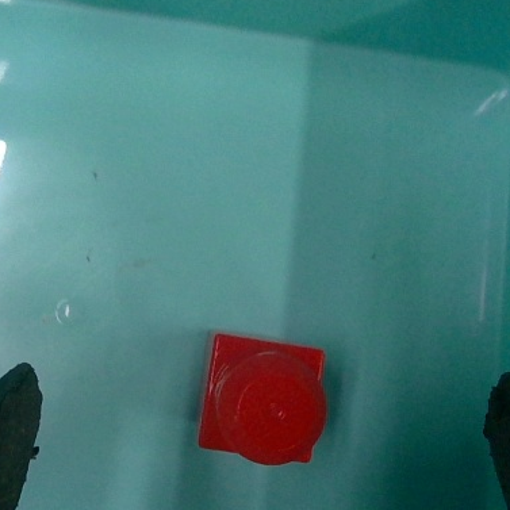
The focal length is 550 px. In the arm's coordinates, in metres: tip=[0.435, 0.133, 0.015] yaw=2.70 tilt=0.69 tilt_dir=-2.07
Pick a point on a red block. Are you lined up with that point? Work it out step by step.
Red block: at (264, 399)
Where the gripper would land if lowered straight down: (241, 377)
Error right in the image ≈ 0.006 m
Error up in the image ≈ -0.005 m
Image right, in the arm's axes = (cos(yaw), sin(yaw)) = (cos(2.70), sin(2.70)) = (-0.904, 0.427)
Image up, in the arm's axes = (-sin(yaw), cos(yaw)) = (-0.427, -0.904)
Move = error right × image right + error up × image up = 0.006 × (-0.904, 0.427) + (-0.005) × (-0.427, -0.904) = (-0.003, 0.007) m
New position = tip + move = (0.435, 0.133) + (-0.003, 0.007) = (0.432, 0.140) m
Distance to move = √((-0.003)² + 0.007²) = 0.008 m
Lined up (within 0.02 m)? 0.008 < 0.02, so yes
